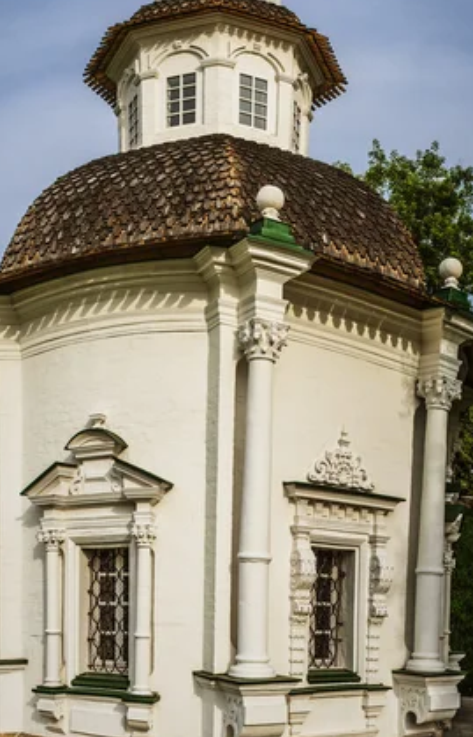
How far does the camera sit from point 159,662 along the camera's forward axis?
10048 millimetres

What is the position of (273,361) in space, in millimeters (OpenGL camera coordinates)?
(340, 66, -9865)

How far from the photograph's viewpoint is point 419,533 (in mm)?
11723

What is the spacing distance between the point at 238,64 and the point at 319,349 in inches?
171

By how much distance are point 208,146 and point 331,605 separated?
500 cm

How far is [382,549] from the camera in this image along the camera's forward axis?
11264 mm

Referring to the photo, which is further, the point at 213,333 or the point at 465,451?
the point at 465,451

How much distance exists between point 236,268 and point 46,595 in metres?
3.82

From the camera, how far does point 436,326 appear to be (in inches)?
464

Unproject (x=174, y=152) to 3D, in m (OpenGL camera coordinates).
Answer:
(-0.67, 2.36, -11.53)

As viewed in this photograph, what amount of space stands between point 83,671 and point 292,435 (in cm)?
313

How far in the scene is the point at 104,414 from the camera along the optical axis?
10.6m

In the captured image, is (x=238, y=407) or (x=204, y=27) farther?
(x=204, y=27)

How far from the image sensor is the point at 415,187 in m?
25.8

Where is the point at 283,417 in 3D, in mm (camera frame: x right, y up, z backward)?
(464, -480, -10483)

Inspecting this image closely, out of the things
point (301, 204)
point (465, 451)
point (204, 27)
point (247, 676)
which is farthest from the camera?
point (465, 451)

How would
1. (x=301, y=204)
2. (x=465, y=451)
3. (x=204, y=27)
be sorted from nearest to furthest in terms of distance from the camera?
(x=301, y=204)
(x=204, y=27)
(x=465, y=451)

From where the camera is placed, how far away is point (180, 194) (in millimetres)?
10575

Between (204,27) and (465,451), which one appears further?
(465,451)

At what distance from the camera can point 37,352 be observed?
11.4 metres

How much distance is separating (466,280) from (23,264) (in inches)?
618

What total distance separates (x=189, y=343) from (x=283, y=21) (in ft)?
16.6

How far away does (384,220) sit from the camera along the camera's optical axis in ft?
39.8
